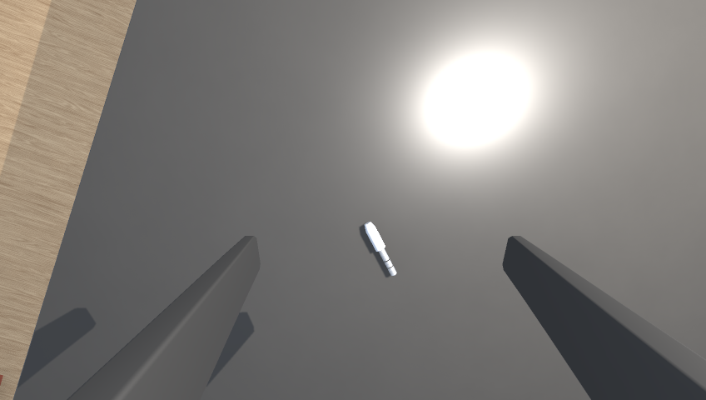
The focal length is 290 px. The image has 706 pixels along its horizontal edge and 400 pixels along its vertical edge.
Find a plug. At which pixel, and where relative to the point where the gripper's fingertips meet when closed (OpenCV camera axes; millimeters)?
(379,246), offset (13, 22, 152)

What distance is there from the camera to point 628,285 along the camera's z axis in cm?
31.6

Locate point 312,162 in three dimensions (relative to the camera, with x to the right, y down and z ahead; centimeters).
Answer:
(-3.8, -3.6, 27.4)

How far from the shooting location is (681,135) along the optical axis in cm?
30.3

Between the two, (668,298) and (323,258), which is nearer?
(323,258)

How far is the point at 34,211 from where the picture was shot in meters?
0.974

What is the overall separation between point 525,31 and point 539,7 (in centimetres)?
2.5

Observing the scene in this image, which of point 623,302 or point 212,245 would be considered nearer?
point 212,245

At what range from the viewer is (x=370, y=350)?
29.8cm

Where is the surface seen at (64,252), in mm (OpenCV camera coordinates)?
(-261, 48, 263)

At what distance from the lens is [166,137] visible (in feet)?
0.856

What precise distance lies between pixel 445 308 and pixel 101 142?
0.360 m

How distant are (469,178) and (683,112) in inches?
9.39

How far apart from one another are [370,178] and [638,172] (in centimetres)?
28.2

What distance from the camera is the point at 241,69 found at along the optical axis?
0.855ft

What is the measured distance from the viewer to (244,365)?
28.8cm

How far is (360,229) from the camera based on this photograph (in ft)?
0.933
